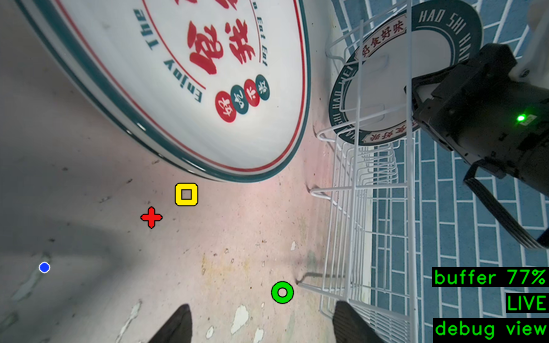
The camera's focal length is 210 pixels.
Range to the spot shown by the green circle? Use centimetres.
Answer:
about 21.8 cm
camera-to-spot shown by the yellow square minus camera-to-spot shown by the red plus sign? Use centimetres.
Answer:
about 2.0 cm
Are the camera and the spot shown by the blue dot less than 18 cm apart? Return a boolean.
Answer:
true
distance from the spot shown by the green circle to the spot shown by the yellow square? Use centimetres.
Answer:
about 15.4 cm
